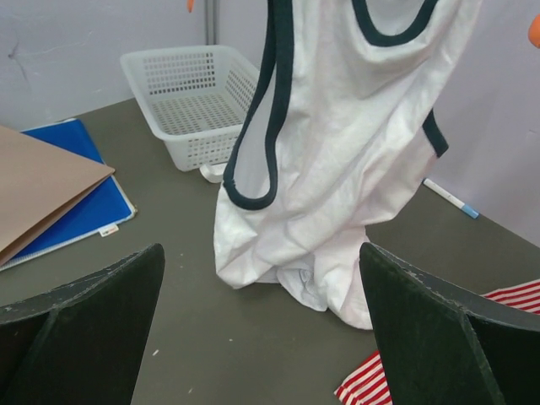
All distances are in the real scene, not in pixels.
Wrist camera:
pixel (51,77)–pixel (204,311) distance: 624 mm
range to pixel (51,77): 701 mm
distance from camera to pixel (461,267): 533 mm
